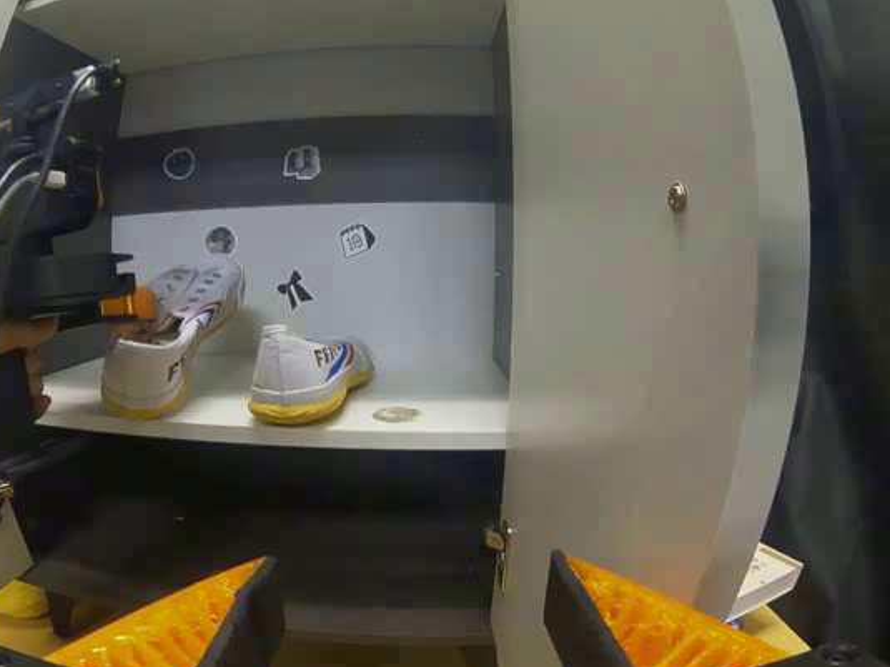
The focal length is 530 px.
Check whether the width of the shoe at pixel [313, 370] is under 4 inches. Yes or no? yes
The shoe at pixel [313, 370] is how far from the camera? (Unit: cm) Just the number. 38.0
